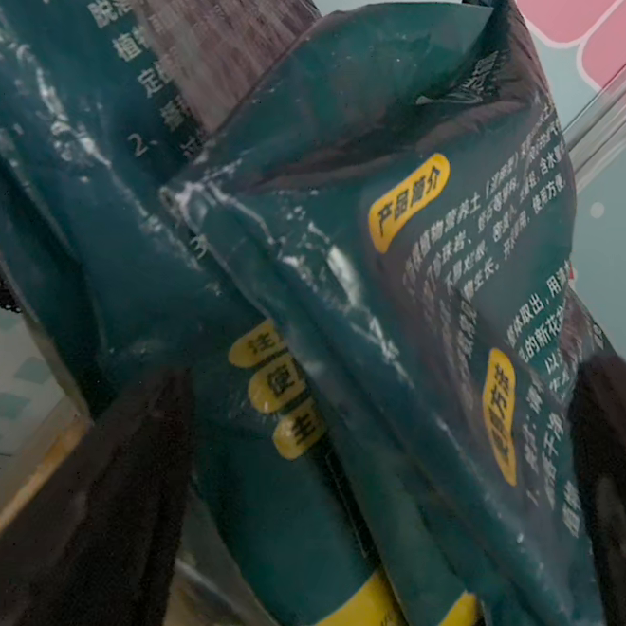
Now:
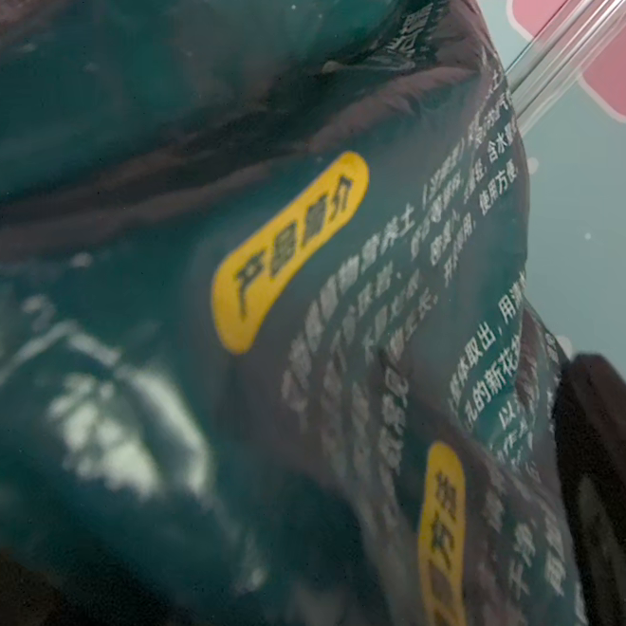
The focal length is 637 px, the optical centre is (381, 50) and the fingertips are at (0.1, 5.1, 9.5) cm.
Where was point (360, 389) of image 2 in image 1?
[445, 305]
